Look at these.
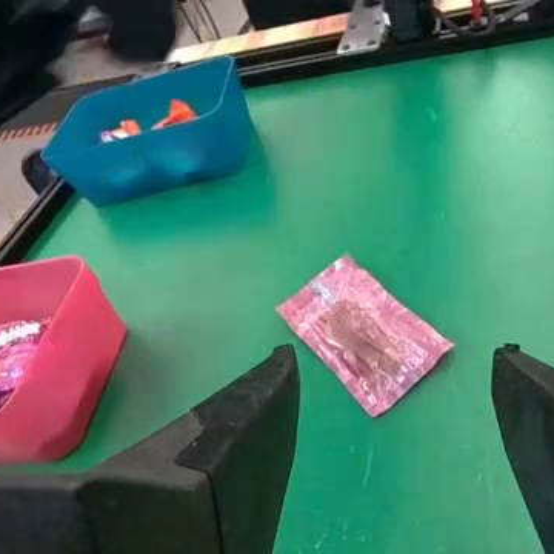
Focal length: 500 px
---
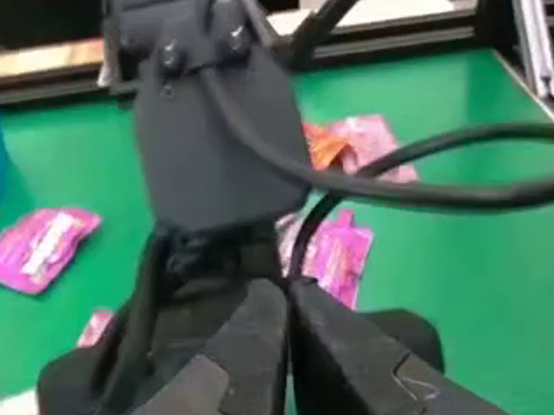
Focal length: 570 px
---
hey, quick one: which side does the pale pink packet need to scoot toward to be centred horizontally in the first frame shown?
left
